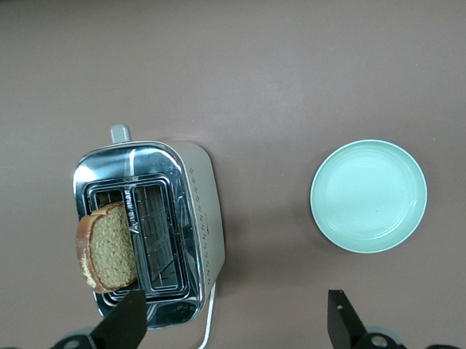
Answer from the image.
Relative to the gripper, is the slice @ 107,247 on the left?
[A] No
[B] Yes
B
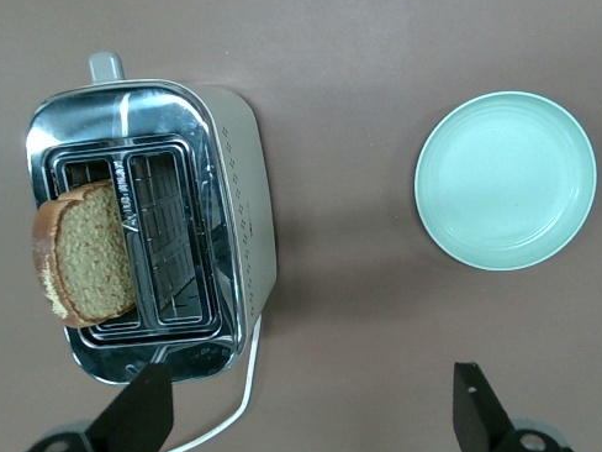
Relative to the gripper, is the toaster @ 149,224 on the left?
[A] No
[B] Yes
B
